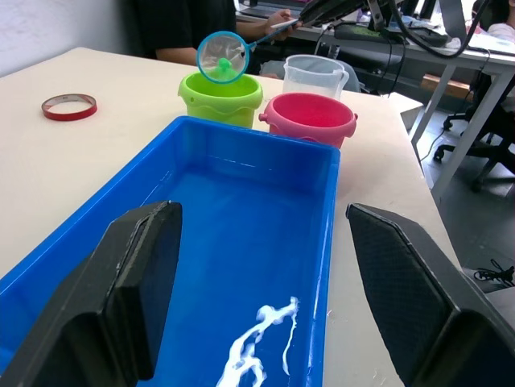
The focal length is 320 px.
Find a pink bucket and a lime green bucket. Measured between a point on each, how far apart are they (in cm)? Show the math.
Pink bucket: pixel (304, 116), depth ~ 44.9 cm
Lime green bucket: pixel (231, 104), depth ~ 42.6 cm
Difference in the image plane ~ 10.3 cm
Depth difference = 44.9 - 42.6 = 2.3 cm
Distance = sqrt(difference in the image plane**2 + depth difference**2) = sqrt(10.3**2 + 2.3**2) = 10.6 cm
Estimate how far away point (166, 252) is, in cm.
7.8
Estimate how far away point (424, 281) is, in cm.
6.1
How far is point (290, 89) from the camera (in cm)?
46.4
